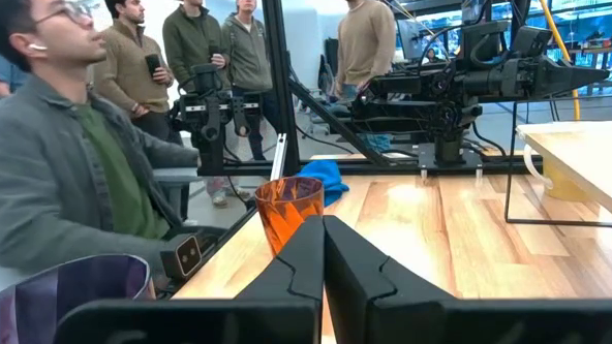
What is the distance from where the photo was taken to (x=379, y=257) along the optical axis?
7.3 cm

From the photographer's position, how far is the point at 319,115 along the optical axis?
2.637ft

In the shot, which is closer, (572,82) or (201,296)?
(201,296)

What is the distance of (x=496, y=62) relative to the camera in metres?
0.571

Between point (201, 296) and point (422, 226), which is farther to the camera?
point (422, 226)

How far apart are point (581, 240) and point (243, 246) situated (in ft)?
1.502

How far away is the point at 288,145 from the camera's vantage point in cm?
80.0

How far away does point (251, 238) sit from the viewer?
0.533 meters

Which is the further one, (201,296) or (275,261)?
(201,296)

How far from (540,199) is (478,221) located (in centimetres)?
13.7

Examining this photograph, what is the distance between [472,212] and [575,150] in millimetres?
223

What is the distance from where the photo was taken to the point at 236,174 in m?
0.882

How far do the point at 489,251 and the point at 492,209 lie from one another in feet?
0.434

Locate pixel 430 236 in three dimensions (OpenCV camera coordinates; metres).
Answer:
(0.177, 0.091, 0.482)

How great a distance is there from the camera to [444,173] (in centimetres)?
70.2

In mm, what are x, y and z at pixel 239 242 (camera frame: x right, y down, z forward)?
(-106, 111, 525)

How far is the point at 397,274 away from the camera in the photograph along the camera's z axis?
0.066 metres
